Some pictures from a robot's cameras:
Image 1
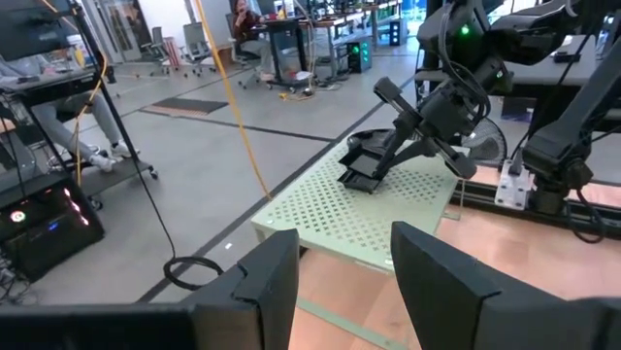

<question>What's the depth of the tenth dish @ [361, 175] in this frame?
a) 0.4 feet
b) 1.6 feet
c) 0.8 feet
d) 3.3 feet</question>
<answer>b</answer>
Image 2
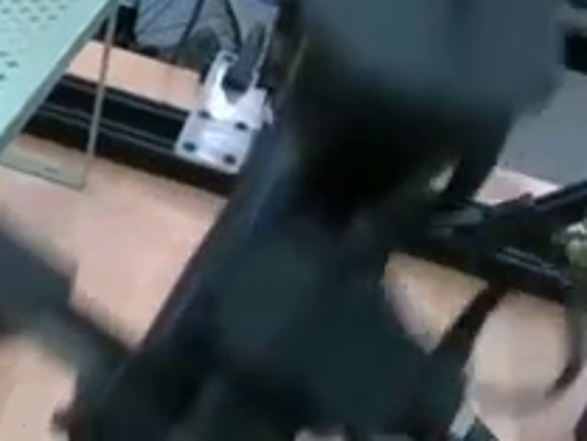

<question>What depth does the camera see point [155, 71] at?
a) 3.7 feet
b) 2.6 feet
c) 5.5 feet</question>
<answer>b</answer>
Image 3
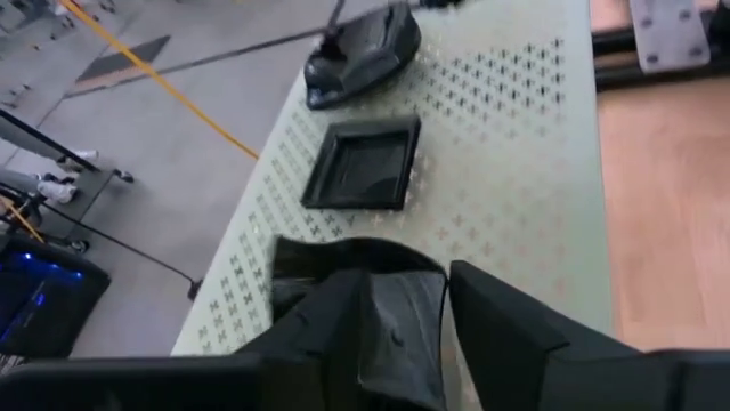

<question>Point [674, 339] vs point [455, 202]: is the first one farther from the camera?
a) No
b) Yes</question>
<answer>b</answer>
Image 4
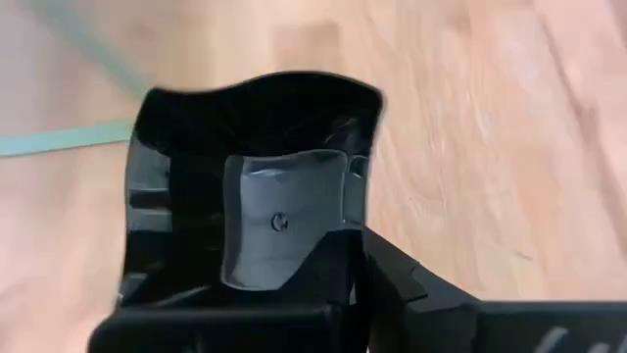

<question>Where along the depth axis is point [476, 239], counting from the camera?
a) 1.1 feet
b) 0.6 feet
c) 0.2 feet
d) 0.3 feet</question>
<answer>b</answer>
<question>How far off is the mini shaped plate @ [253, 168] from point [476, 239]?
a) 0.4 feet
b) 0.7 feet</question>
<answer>a</answer>
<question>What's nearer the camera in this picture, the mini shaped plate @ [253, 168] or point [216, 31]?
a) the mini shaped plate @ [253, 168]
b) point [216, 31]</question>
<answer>a</answer>
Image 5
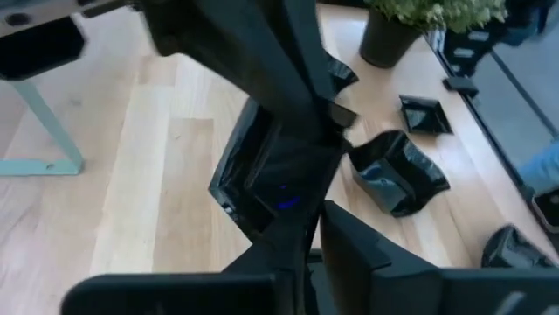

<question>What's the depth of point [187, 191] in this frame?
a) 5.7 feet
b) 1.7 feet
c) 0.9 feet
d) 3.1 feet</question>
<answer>c</answer>
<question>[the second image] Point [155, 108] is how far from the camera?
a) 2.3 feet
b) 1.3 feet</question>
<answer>a</answer>
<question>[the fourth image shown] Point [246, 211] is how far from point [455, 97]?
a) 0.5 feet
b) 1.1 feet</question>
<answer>a</answer>
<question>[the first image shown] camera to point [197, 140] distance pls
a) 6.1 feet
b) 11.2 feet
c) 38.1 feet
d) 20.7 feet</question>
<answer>b</answer>
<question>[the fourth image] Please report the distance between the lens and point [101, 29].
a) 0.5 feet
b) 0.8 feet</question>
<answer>b</answer>
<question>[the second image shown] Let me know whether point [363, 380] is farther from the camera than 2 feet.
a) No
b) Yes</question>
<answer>a</answer>
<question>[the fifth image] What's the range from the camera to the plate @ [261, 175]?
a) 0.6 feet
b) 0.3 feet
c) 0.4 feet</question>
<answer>c</answer>
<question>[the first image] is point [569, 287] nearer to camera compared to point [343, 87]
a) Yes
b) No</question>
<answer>a</answer>
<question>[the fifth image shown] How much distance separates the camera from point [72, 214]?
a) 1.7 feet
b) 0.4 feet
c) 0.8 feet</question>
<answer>c</answer>
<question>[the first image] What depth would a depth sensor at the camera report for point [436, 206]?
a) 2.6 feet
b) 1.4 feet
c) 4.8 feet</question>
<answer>b</answer>
